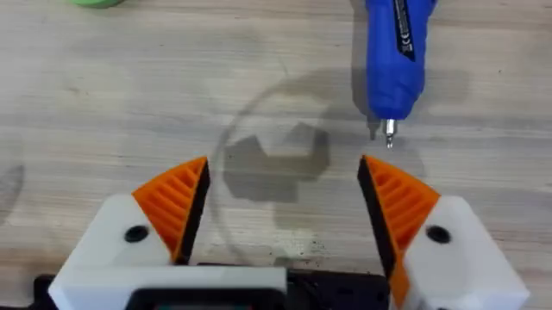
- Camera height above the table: 29.9 cm
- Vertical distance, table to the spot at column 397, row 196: 18.6 cm
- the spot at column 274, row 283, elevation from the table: 23.0 cm
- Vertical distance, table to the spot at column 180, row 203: 19.2 cm
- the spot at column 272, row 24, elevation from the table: 0.0 cm
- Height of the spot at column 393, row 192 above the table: 18.5 cm
